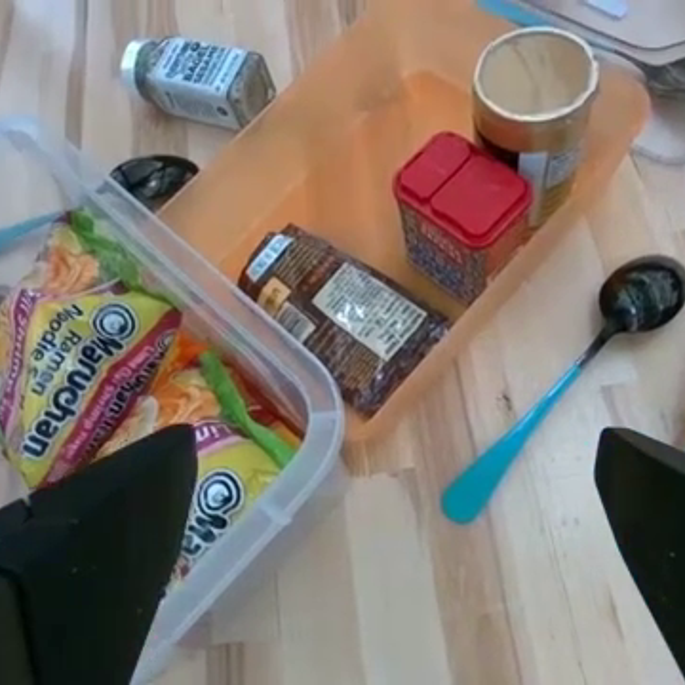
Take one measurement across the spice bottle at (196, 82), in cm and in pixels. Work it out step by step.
True span ≈ 5.7 cm
Edge pixels: (189, 120), (205, 42)
Apparent span = sqrt((205 - 189)^2 + (120 - 42)^2) = 80 px
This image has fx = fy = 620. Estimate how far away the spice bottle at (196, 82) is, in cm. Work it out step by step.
Depth = focal length * true span / apparent span = 620 * 5.7 / 80 = 44.2 cm
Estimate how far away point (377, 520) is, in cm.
34.9
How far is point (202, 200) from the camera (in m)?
0.387
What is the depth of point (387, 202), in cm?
42.0
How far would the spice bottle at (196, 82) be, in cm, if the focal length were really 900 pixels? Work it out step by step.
Depth = focal length * true span / apparent span = 900 * 5.7 / 80 = 64.1 cm
